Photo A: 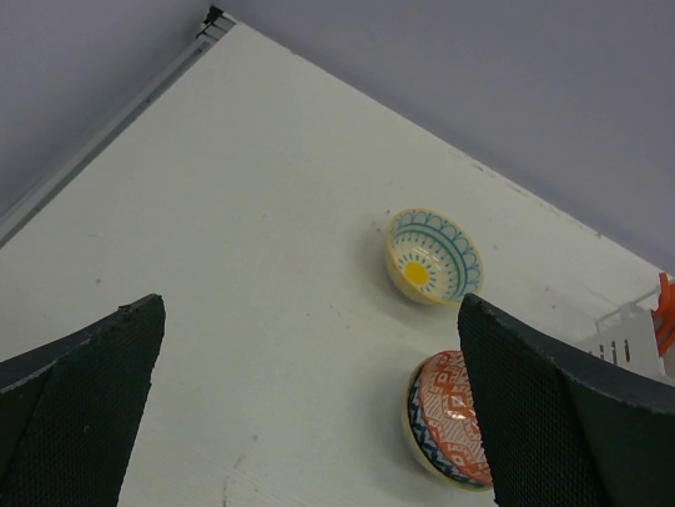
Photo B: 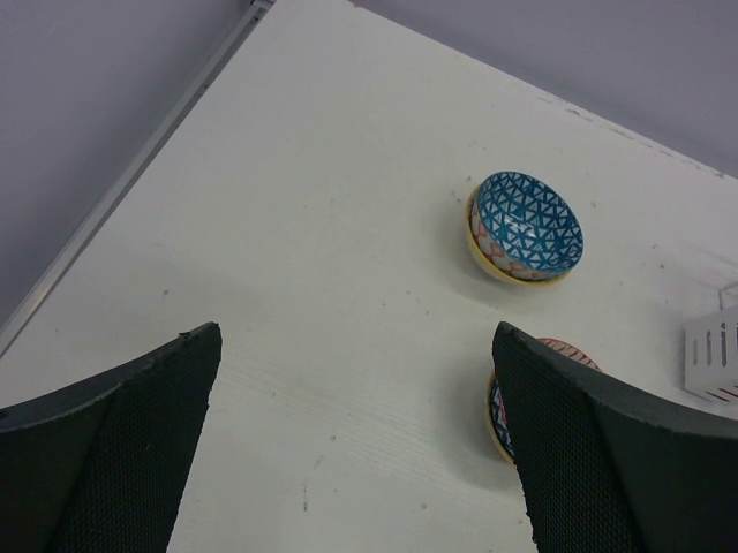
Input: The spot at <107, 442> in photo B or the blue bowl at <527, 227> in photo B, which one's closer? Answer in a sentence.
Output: The nearer to the camera, of the blue bowl at <527, 227> in photo B and the spot at <107, 442> in photo B, is the spot at <107, 442> in photo B.
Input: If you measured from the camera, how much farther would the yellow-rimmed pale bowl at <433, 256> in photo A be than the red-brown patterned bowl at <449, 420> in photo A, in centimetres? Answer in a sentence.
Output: From the camera, the yellow-rimmed pale bowl at <433, 256> in photo A is more distant than the red-brown patterned bowl at <449, 420> in photo A by 17.5 cm.
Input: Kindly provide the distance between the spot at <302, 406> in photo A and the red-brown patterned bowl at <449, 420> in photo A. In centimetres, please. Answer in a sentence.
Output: Measured in 3D, the distance from the spot at <302, 406> in photo A to the red-brown patterned bowl at <449, 420> in photo A is 12.9 cm.
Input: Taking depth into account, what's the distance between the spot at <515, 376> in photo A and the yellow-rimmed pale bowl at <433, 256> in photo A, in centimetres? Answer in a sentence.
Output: The segment joining the spot at <515, 376> in photo A and the yellow-rimmed pale bowl at <433, 256> in photo A has a length of 48.7 cm.
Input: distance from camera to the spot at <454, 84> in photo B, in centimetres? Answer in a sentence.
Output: The spot at <454, 84> in photo B is at a depth of 58.0 cm.
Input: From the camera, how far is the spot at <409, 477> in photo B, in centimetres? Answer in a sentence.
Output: Measured from the camera, the spot at <409, 477> in photo B is 37.4 cm away.
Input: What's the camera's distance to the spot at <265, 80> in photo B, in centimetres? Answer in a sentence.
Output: Relative to the camera, the spot at <265, 80> in photo B sits at a depth of 51.5 cm.
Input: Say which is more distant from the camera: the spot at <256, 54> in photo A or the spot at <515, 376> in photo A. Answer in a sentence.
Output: Of the spot at <256, 54> in photo A and the spot at <515, 376> in photo A, the one with the larger depth is the spot at <256, 54> in photo A.
